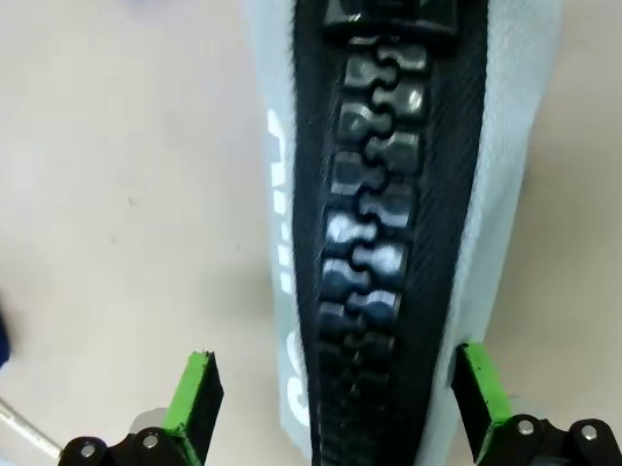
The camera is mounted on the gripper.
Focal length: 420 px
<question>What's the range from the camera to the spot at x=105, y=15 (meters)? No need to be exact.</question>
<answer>Roughly 0.15 m.</answer>
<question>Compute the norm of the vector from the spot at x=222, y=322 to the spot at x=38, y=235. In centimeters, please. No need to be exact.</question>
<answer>Roughly 12 cm.</answer>
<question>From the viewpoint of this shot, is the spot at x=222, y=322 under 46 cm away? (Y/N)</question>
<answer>Y.</answer>
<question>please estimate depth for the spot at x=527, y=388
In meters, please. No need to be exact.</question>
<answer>Roughly 0.18 m.</answer>
